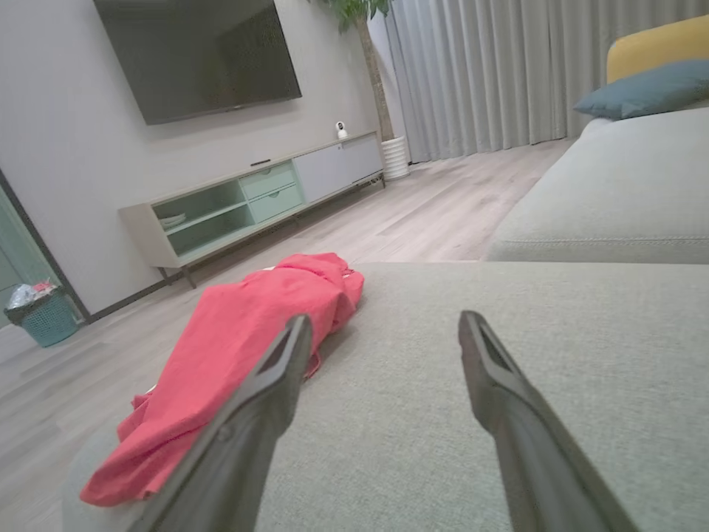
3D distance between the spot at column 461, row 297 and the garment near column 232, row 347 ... 238 mm
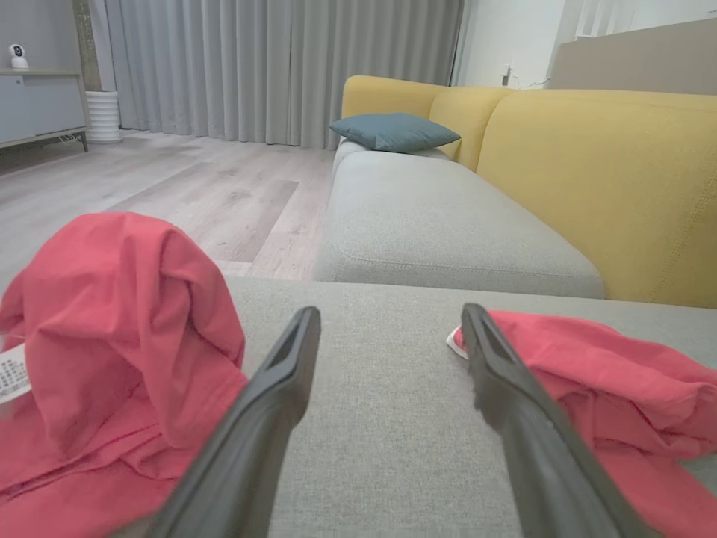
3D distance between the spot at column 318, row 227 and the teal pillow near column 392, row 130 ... 549 mm
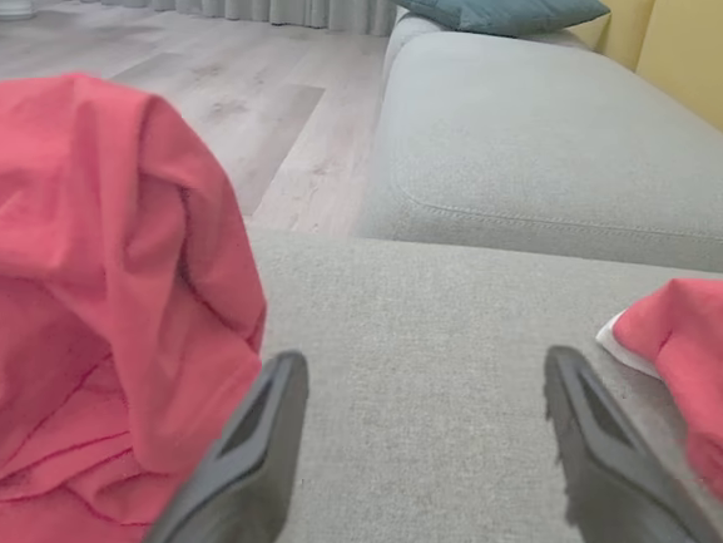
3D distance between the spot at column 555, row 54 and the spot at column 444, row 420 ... 1281 mm
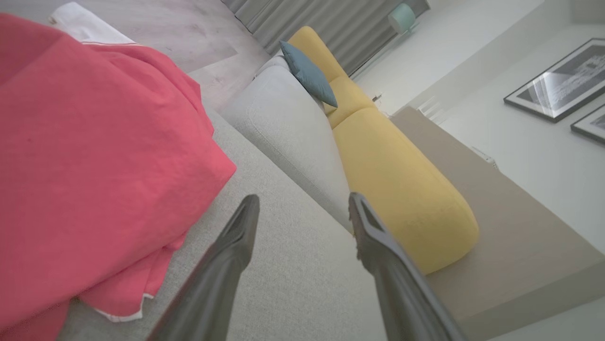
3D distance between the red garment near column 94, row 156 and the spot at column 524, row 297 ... 1050 mm
